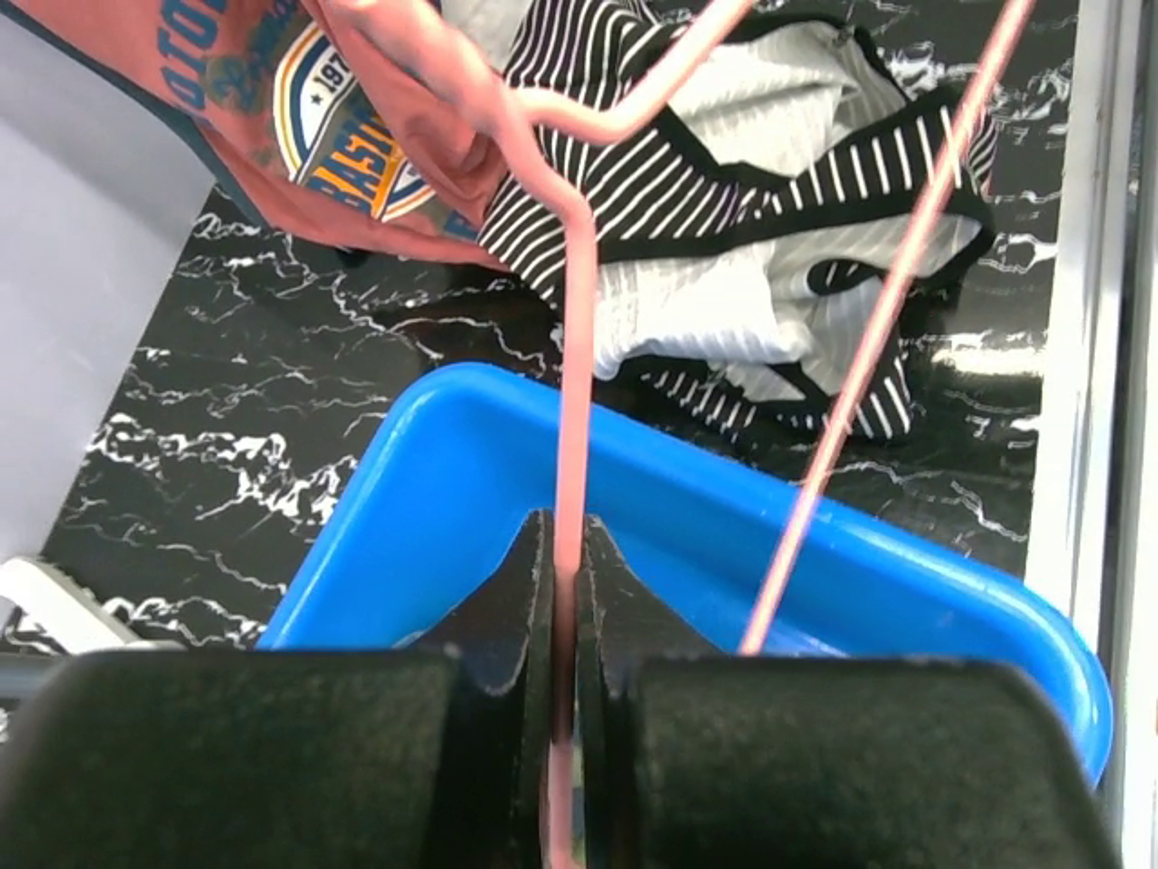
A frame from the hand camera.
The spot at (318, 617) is 0.114 m above the table.
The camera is 0.398 m above the table.
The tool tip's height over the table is 0.261 m.
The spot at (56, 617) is 0.018 m above the table.
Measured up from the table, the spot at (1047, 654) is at 0.127 m.
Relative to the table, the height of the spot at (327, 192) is 0.101 m.
